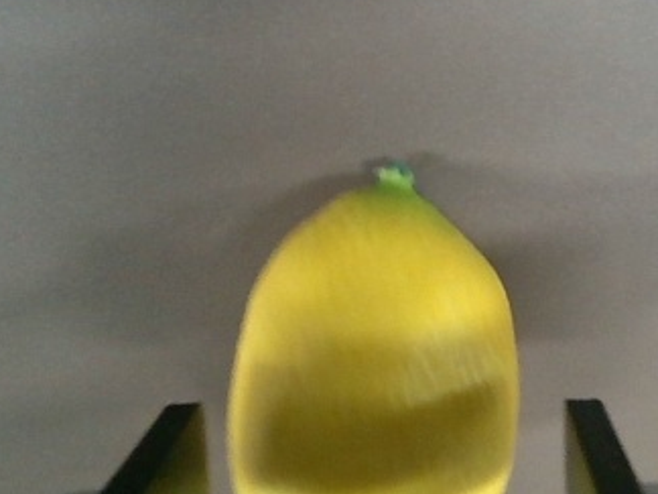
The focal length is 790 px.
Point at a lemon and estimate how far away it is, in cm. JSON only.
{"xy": [372, 436], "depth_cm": 14.2}
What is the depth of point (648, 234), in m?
0.191
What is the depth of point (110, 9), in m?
0.170
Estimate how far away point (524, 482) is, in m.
0.221
